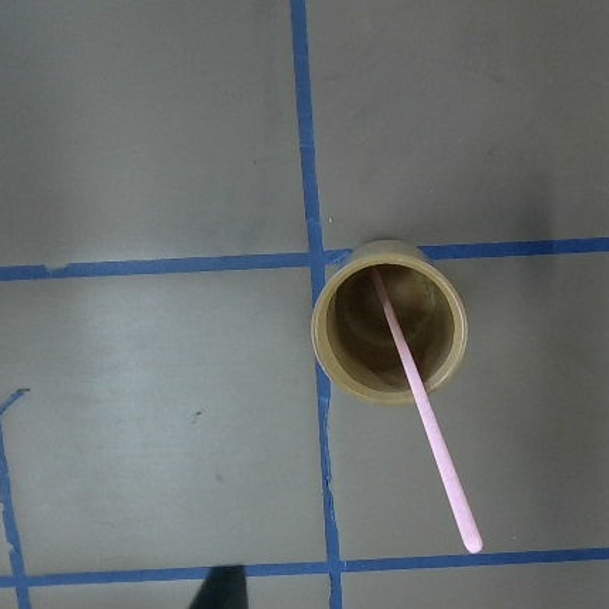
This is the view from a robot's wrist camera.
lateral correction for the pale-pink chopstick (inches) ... 0.6 to the right
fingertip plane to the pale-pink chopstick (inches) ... 4.5
